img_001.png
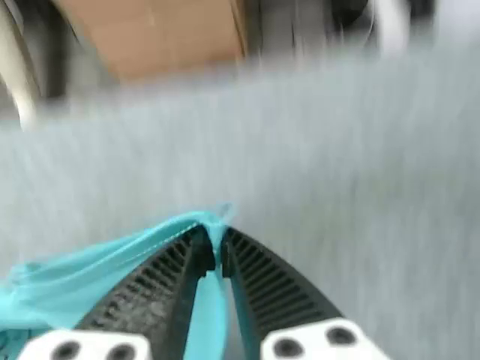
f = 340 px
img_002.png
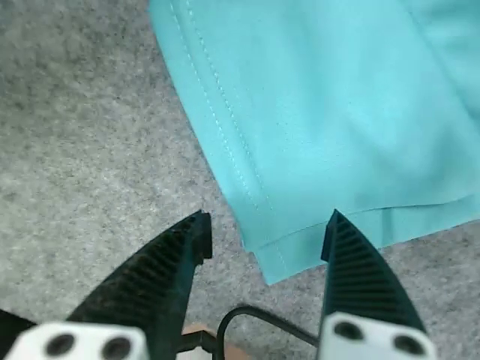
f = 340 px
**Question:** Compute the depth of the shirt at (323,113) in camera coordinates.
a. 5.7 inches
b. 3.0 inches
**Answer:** a

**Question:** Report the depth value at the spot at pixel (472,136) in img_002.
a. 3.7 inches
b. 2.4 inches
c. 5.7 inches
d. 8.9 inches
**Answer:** c

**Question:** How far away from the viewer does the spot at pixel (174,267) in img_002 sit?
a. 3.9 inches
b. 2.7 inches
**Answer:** a

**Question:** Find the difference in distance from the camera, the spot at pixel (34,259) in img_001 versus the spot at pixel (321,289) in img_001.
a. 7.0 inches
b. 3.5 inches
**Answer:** b

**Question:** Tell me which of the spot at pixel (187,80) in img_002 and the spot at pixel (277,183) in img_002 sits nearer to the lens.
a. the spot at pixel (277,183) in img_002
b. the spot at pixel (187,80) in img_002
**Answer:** b

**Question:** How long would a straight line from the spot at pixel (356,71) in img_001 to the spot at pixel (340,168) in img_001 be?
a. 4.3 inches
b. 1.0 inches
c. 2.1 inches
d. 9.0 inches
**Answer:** a

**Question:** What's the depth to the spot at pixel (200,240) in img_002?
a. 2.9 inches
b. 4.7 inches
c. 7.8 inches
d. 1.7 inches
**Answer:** b

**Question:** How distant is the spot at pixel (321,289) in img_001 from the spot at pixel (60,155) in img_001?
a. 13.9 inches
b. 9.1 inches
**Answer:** a

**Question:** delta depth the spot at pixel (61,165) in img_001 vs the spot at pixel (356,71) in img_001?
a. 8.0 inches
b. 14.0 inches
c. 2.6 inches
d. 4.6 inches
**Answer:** c

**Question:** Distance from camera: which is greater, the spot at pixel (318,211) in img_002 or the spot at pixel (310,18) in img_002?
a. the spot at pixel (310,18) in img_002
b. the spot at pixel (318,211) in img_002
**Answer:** b

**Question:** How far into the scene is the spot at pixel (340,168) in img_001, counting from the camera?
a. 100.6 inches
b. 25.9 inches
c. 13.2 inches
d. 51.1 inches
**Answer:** c

